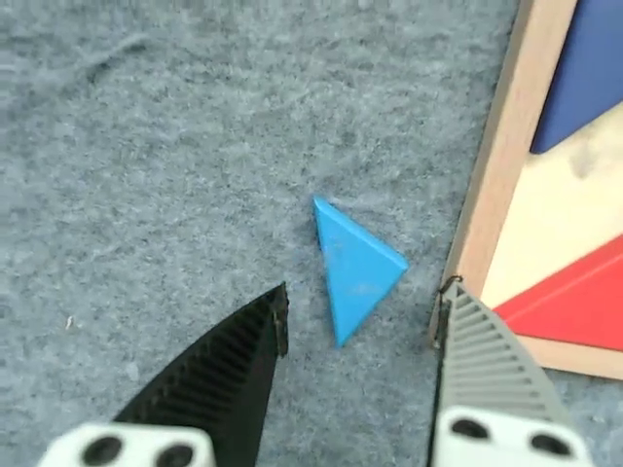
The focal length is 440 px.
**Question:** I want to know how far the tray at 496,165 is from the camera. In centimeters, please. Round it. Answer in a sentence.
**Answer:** The depth of the tray at 496,165 is 12 cm.

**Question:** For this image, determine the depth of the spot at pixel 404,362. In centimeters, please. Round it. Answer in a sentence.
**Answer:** The depth of the spot at pixel 404,362 is 15 cm.

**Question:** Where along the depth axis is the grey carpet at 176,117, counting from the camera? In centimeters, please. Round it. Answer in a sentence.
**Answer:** The camera sees the grey carpet at 176,117 at a depth of 13 cm.

